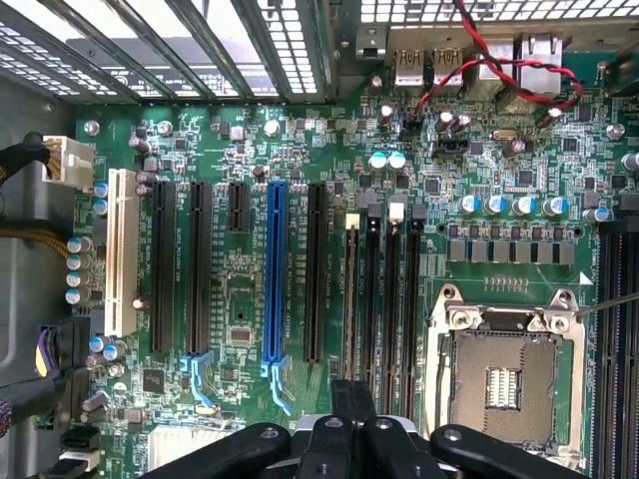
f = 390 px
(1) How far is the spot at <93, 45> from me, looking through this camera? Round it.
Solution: approx. 0.15 m
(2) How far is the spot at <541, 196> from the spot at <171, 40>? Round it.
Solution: approx. 0.18 m
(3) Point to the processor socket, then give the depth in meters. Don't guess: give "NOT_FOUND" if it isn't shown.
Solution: <501, 375>, 0.20 m
